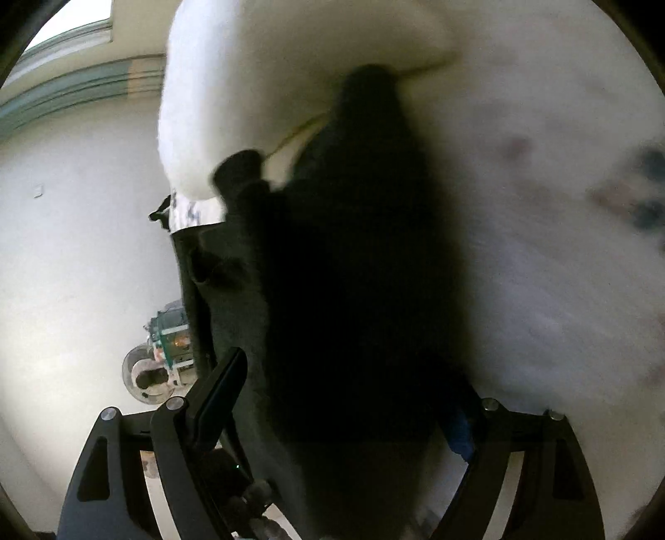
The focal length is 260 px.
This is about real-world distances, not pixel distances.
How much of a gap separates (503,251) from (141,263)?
1.867 metres

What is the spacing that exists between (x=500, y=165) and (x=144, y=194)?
1975 millimetres

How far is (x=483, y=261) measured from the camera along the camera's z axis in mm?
87

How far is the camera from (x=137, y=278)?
1340 millimetres

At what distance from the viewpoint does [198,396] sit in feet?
0.252

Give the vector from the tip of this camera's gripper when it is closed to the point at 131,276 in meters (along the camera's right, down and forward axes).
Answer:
(-1.334, -0.090, 1.188)

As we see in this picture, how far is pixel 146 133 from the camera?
4.183 feet

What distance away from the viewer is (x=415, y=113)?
0.091 m

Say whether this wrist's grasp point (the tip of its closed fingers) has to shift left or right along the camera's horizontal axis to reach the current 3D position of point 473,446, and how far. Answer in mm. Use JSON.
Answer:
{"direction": "right", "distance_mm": 41}

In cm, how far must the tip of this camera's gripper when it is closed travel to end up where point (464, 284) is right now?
7.3

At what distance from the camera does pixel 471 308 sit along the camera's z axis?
9.4 cm

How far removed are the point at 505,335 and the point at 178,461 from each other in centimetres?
11.6

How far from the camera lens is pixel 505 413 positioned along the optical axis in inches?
2.47

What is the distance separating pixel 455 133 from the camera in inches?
3.21

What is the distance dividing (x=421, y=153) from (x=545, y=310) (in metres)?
0.080

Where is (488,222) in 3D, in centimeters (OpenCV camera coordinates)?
(5.9, -2.3, 8.2)

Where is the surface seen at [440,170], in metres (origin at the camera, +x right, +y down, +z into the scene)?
(0.044, -0.047, 0.091)

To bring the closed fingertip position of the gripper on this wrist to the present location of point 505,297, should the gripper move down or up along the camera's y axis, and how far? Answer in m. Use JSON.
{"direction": "up", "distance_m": 0.031}

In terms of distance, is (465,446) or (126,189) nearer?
(465,446)

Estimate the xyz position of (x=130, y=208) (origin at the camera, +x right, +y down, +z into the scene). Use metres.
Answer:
(-1.396, -0.521, 1.305)

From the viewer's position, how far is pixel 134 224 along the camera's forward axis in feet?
4.361

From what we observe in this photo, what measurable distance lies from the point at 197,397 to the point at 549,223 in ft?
0.452

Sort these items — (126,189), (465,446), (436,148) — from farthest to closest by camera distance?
(126,189) → (436,148) → (465,446)

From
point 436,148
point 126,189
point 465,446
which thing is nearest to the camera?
point 465,446

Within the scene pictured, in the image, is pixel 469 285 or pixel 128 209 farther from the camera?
pixel 128 209

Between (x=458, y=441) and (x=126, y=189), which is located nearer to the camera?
(x=458, y=441)
